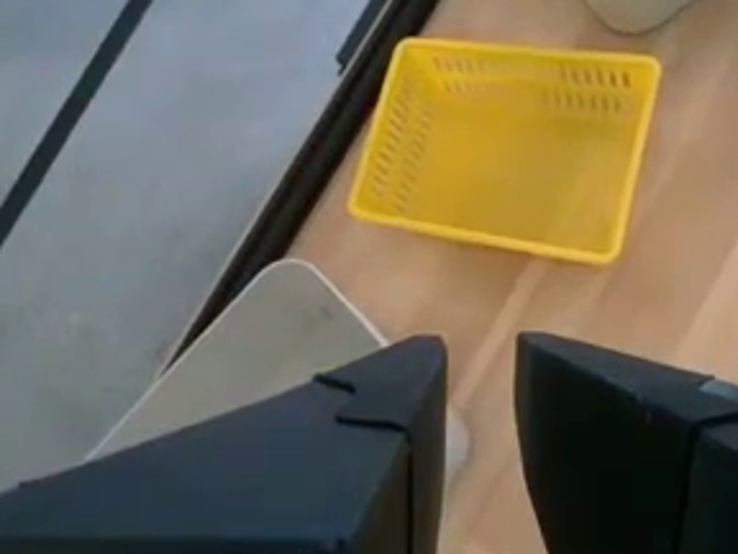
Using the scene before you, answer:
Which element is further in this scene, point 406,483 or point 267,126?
point 267,126

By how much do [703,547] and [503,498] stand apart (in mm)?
397

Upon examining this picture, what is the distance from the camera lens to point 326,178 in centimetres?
53.8

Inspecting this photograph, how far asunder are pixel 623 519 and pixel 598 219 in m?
0.407

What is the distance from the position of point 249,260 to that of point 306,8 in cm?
112.3

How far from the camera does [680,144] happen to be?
45.4cm

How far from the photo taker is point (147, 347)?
4.803 ft

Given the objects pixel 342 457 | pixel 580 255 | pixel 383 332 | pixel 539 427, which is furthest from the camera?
pixel 383 332

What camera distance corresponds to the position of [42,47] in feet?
5.852

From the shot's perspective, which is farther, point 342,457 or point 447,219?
point 447,219

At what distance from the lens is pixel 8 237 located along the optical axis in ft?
5.439

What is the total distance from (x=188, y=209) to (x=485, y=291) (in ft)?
3.681

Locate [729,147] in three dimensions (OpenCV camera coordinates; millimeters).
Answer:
(197, -71, 443)

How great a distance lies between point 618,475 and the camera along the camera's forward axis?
0.246 feet

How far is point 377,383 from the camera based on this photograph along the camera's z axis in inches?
3.35

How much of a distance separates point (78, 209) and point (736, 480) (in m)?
1.669

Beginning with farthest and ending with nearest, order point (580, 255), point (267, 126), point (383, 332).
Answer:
point (267, 126), point (383, 332), point (580, 255)

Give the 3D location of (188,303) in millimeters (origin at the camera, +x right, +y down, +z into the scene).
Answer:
(-313, 45, 1458)

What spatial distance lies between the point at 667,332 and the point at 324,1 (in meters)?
1.258

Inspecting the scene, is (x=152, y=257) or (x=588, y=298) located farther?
(x=152, y=257)

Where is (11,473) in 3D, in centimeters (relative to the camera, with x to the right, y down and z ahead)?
(-63.0, 34.5, 149.7)

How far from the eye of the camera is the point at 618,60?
0.424 meters

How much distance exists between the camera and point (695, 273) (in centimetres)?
43.2
